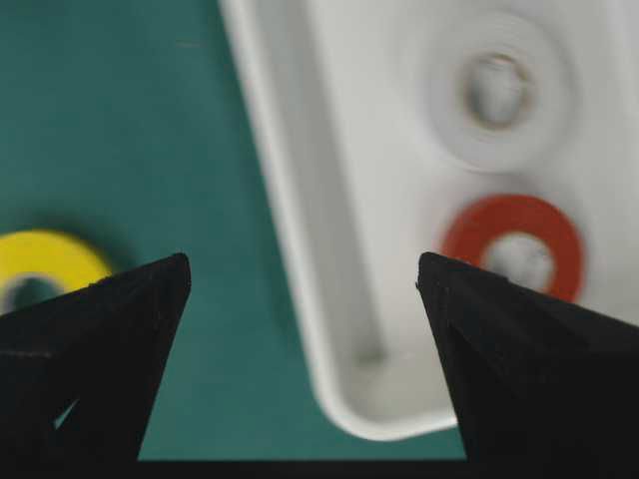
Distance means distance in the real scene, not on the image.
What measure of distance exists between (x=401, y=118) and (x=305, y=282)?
4.04 inches

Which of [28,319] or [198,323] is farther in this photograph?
[198,323]

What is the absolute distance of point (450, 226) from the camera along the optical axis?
1.105 ft

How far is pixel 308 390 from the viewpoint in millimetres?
341

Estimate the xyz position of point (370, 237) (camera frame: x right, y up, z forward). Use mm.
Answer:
(29, 6, 336)

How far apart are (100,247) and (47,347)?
9.30 inches

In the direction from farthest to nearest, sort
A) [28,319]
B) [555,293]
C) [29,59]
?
[555,293] → [29,59] → [28,319]

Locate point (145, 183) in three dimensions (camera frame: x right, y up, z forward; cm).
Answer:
(-8.3, 3.2, 31.8)

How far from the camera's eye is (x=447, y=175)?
33.7cm

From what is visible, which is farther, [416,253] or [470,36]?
[416,253]

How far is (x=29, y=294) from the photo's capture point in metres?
0.31

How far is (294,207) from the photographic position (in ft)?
0.96

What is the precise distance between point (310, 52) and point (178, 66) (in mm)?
65

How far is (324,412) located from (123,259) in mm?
131

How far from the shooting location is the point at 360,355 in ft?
1.13

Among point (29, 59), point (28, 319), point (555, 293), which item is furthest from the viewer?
point (555, 293)

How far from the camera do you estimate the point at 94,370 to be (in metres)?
0.10

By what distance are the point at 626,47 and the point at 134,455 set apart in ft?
1.06

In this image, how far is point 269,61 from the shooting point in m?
0.30

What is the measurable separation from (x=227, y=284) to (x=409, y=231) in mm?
99

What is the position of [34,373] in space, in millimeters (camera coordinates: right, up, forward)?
(-37, -17, 86)

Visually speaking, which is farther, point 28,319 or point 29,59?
point 29,59

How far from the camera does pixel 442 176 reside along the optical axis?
337mm
